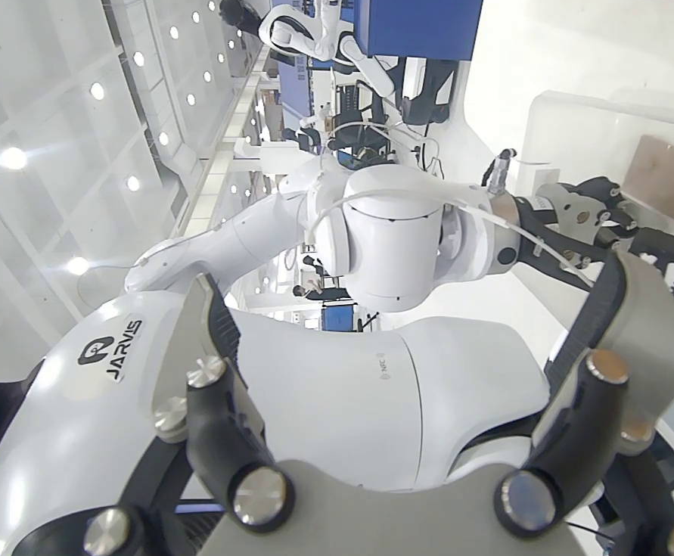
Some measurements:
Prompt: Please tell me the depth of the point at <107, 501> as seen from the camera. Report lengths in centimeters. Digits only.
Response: 32.2

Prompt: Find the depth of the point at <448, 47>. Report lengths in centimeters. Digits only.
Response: 120.3

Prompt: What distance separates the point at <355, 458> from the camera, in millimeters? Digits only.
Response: 427

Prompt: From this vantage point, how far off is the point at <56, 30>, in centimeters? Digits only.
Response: 405.8

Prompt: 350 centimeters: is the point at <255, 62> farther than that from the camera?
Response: Yes

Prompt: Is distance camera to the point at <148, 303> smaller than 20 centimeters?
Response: No

